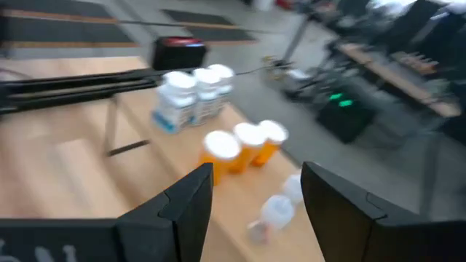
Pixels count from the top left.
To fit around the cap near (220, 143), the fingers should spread 4.8 cm.
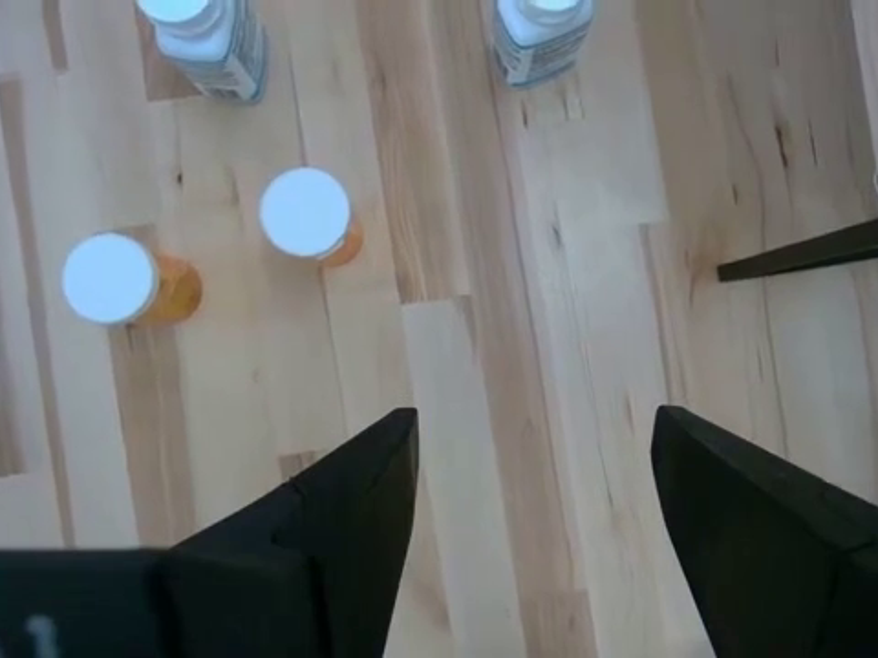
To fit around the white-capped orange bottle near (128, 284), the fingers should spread 4.1 cm.
